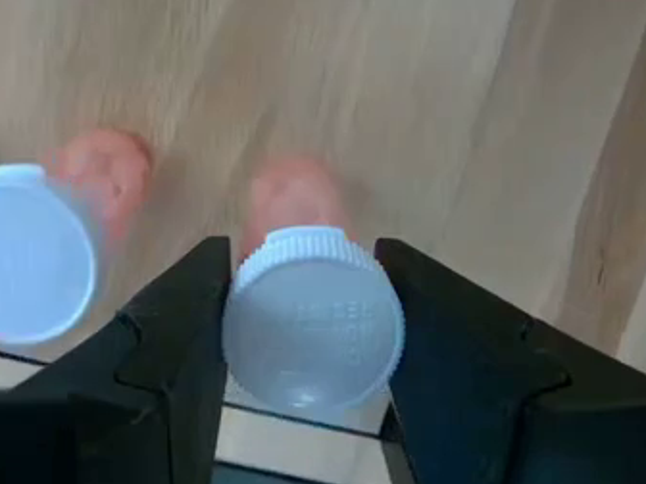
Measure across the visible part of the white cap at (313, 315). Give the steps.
True span ~ 2.5 cm
Endpoints: (313, 227), (313, 410)
Apparent span = 410 - 227 = 183 px
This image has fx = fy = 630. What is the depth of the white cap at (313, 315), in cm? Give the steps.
Depth = focal length * true span / apparent span = 630 * 2.5 / 183 = 8.6 cm
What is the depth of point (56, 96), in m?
0.146
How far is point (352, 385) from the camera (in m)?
0.086
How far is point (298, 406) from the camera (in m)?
0.086
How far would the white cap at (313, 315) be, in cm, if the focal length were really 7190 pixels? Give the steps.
Depth = focal length * true span / apparent span = 7190 * 2.5 / 183 = 98.2 cm
